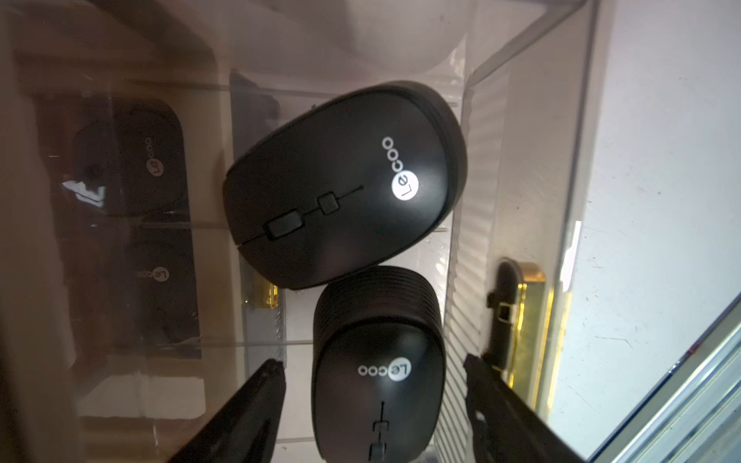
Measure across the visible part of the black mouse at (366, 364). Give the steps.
Real size ≈ 5.5 cm
Edges: (313, 364), (445, 364)
Apparent size = 445 − 313 = 132 px
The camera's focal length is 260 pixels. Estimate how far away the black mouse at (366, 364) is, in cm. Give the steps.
Distance = focal length × real size / apparent size = 260 × 5.5 / 132 = 10.8 cm
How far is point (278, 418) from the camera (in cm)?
9.8
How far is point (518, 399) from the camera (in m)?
0.07
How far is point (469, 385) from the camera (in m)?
0.09
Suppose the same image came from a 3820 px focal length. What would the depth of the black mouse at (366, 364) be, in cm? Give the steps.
Distance = focal length × real size / apparent size = 3820 × 5.5 / 132 = 159.2 cm
